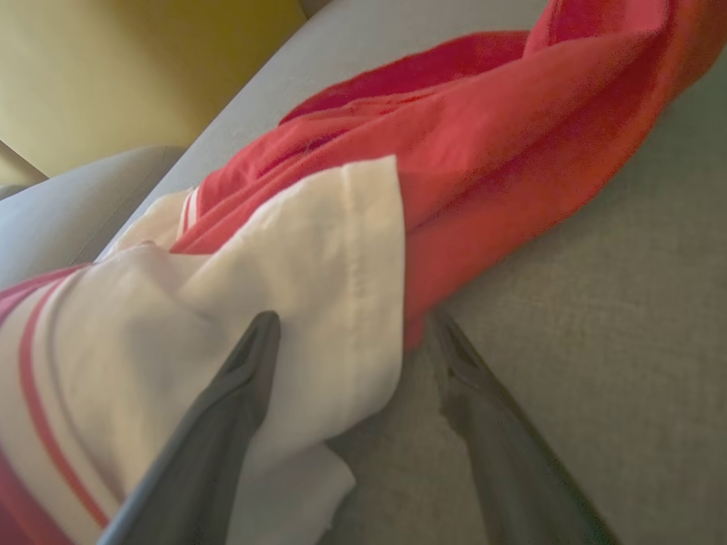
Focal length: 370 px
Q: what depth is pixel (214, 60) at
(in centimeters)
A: 51.6
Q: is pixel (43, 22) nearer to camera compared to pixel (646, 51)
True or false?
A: false
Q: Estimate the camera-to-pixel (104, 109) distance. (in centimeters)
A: 62.2
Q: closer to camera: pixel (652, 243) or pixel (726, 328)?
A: pixel (726, 328)
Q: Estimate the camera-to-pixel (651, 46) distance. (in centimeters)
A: 12.2
